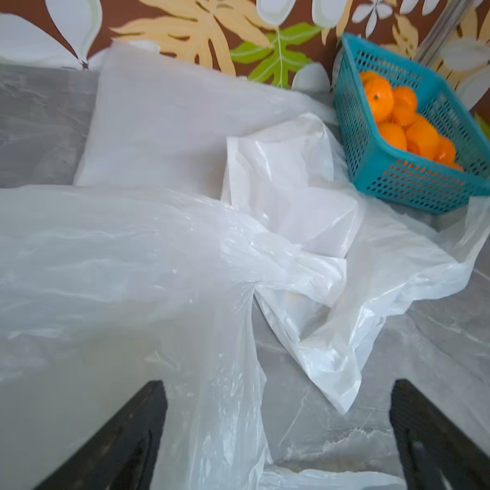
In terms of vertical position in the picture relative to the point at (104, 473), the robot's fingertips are further up.
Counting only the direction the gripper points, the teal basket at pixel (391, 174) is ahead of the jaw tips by 34 cm.
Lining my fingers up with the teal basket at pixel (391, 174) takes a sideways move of 17 cm to the right.
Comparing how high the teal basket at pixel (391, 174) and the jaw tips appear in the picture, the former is higher.
